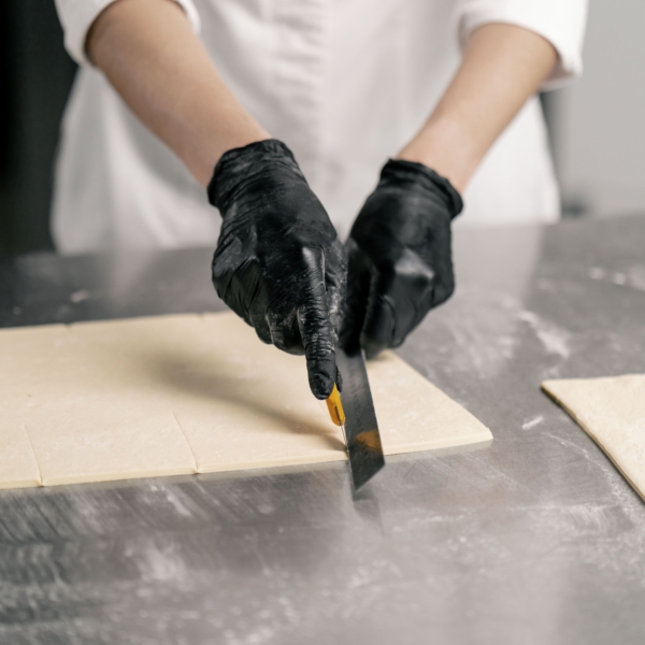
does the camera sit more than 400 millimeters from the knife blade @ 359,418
yes
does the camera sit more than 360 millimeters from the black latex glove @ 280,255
yes
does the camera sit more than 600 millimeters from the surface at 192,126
yes
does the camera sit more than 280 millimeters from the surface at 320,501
yes
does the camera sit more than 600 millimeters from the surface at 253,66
yes
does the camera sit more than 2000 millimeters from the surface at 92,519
no
